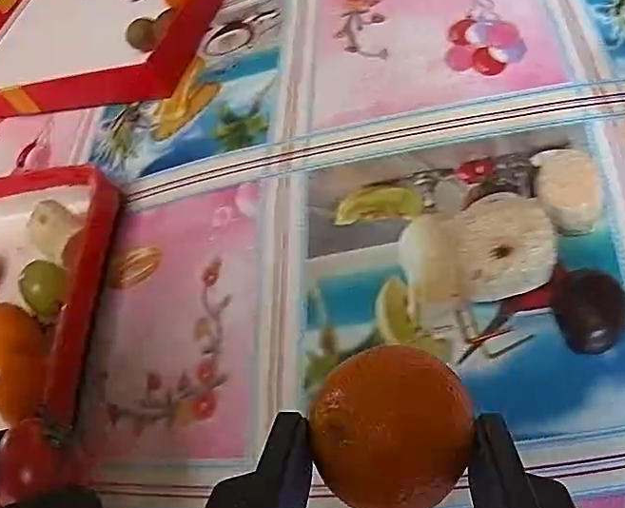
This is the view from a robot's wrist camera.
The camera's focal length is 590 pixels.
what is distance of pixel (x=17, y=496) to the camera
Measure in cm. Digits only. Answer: 14.7
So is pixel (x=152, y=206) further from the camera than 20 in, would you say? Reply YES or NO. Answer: NO
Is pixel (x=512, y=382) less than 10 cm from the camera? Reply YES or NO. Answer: NO
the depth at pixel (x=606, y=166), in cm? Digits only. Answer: 21.3
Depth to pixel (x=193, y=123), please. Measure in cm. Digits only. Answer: 31.3
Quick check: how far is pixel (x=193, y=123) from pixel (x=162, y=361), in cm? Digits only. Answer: 13.5
